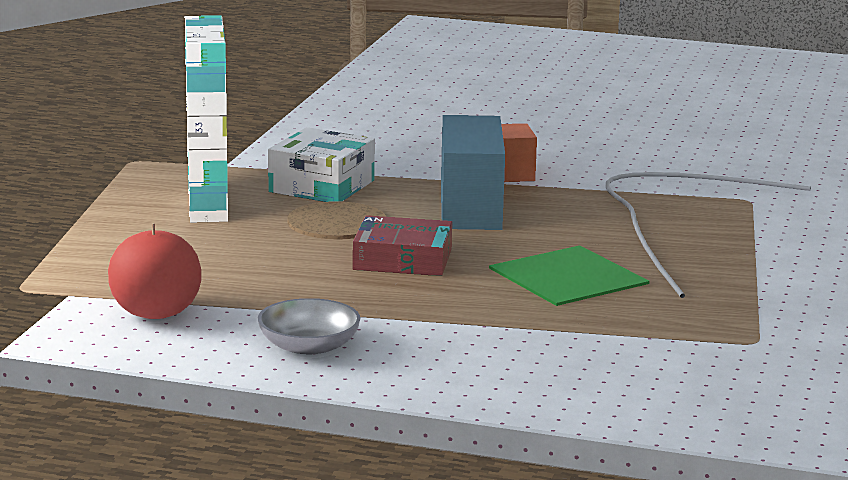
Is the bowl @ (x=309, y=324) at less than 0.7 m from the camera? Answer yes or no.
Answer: no
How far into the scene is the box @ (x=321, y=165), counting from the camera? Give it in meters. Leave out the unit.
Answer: 1.99
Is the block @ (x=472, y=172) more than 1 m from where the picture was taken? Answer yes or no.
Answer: yes
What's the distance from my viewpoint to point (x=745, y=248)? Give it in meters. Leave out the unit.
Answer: 1.91
